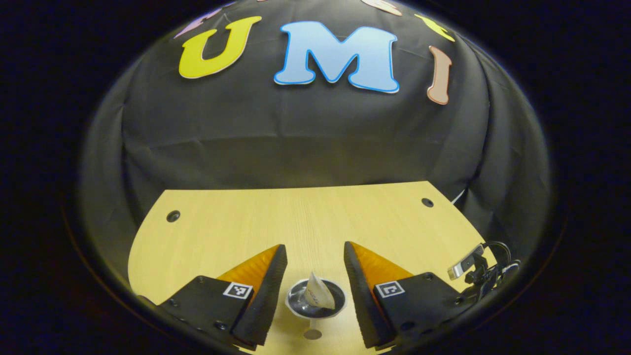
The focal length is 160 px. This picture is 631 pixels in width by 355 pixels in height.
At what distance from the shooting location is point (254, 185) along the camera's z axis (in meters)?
0.511

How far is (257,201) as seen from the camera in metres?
0.462

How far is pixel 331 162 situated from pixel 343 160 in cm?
4.3

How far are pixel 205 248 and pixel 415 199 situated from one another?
2.295 ft

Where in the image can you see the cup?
[297, 303]

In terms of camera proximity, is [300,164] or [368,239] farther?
[300,164]

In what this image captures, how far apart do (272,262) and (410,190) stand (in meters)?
0.626

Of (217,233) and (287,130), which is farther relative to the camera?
(287,130)

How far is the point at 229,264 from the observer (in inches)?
10.45

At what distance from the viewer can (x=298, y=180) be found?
0.520 m

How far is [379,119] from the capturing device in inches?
16.58

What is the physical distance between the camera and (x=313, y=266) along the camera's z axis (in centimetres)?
29.2

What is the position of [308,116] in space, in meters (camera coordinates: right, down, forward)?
(-0.020, -0.208, 0.405)

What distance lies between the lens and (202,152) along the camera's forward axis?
16.62 inches

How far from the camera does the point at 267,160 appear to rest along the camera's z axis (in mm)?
469

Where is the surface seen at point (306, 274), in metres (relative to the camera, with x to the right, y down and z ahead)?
(-0.018, 0.216, 0.274)

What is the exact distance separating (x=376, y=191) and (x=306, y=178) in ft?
0.849
